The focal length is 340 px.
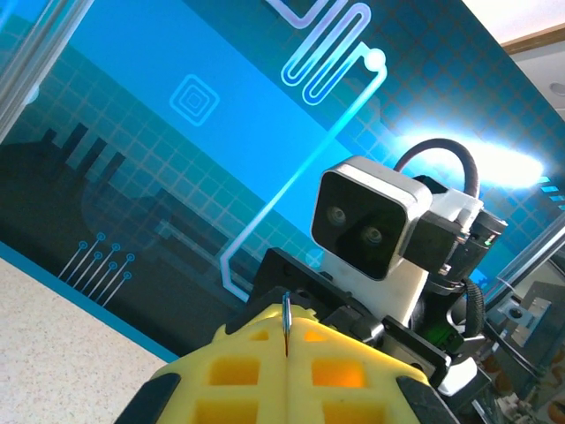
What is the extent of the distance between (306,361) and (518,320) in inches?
35.54

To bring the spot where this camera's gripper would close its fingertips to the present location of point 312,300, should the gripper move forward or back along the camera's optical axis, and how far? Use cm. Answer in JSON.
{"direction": "forward", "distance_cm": 7.0}

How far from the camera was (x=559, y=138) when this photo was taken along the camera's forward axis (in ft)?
2.31

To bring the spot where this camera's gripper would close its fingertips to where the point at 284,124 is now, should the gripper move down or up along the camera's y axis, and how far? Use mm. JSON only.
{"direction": "up", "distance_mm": 205}

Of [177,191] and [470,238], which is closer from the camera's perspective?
[470,238]

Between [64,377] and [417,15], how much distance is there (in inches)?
34.75

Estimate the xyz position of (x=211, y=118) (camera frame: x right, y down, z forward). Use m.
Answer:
(-0.137, -0.179, 0.663)

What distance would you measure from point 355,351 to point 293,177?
637mm

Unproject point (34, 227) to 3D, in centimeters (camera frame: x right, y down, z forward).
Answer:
(-51.2, 3.3, 70.4)

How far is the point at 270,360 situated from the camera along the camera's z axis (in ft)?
0.22

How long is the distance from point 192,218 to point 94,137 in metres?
0.24

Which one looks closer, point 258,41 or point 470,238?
point 470,238

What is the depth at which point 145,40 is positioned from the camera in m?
0.62

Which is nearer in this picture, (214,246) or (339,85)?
(339,85)

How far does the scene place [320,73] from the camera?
648mm

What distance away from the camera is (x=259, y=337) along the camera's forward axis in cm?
8.0

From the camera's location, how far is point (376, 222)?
140 millimetres

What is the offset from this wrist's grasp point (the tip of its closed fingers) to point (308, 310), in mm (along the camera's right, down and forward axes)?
(10, 9, 57)

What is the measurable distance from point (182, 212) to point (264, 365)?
2.212ft

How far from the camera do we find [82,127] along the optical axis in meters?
0.66

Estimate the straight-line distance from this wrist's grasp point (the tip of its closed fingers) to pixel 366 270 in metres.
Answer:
0.07

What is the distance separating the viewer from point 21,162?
66.7 cm

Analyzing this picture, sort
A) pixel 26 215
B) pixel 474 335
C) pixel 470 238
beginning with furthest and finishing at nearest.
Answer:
pixel 26 215 → pixel 474 335 → pixel 470 238

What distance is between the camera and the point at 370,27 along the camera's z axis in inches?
24.79

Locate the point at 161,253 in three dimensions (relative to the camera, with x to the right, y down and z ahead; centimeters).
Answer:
(-25.7, 8.9, 73.1)

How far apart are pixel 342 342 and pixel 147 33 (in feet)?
2.27

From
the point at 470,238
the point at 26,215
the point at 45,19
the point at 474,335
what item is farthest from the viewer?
the point at 26,215
